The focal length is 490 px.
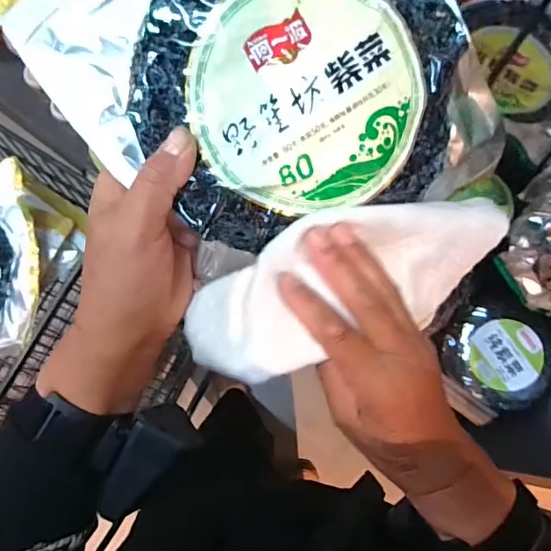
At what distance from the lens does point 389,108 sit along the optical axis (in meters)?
0.300

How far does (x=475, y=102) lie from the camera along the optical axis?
1.160 ft

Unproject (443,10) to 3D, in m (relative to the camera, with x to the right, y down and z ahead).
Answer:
(0.103, -0.162, 0.302)

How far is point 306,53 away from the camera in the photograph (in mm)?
289

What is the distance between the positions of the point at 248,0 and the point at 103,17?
8.5 cm

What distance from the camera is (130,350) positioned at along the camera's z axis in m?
0.291

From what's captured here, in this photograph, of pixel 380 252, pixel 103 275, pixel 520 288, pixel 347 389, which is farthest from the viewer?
pixel 520 288

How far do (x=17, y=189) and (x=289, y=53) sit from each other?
513mm

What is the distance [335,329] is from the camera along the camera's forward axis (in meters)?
0.286

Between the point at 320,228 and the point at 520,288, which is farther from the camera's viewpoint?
the point at 520,288

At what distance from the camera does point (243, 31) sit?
0.283 meters

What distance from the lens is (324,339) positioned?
28.8cm

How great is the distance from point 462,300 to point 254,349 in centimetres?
69.4

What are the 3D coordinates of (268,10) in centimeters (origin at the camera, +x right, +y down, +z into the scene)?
(-0.4, -15.2, 28.3)

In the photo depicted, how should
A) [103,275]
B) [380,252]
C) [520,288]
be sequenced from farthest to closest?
[520,288], [380,252], [103,275]

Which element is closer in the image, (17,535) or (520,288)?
(17,535)

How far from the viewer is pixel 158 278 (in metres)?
0.285

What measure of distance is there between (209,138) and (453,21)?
167 mm

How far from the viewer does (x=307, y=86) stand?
0.290 meters

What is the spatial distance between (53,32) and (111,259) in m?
0.141

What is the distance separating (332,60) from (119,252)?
165 mm

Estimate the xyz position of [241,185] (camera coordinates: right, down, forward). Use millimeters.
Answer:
(-21, -55, 301)
